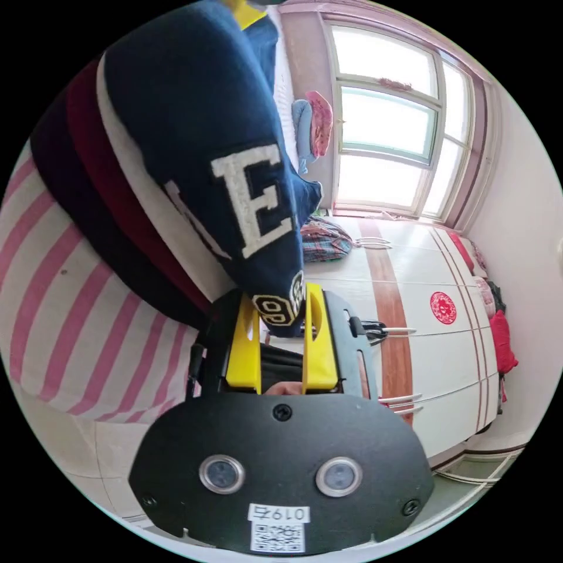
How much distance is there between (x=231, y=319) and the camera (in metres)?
0.085

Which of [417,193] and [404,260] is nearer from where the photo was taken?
[404,260]

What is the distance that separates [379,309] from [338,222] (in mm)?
1035

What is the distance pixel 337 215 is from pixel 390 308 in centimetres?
132.5

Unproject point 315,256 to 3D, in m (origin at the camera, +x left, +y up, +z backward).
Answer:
(-0.290, 0.248, -1.342)

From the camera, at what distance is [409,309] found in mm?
947

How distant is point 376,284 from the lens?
44.80 inches

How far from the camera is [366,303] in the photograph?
1.066 metres

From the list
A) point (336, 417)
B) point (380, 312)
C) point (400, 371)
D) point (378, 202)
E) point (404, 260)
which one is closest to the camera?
point (336, 417)

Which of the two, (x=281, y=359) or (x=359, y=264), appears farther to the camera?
(x=359, y=264)

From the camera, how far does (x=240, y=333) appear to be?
0.078 meters

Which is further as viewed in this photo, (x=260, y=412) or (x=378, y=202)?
(x=378, y=202)

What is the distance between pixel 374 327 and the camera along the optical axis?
895 mm

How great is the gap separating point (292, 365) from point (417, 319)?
35.81 inches

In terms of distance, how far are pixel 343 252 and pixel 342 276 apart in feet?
0.696

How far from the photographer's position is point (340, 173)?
5.478 ft

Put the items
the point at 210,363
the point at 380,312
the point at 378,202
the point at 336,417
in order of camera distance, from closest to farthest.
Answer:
the point at 336,417 < the point at 210,363 < the point at 380,312 < the point at 378,202

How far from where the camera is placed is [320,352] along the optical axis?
0.070 meters

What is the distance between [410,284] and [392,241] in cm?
55.0

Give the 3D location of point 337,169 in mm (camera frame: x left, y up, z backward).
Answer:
(-642, 1332, -1535)

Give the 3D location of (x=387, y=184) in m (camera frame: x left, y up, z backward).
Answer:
(-1.422, 1.352, -1.669)

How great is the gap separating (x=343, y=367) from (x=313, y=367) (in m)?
0.014

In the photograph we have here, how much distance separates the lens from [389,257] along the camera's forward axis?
4.171 feet
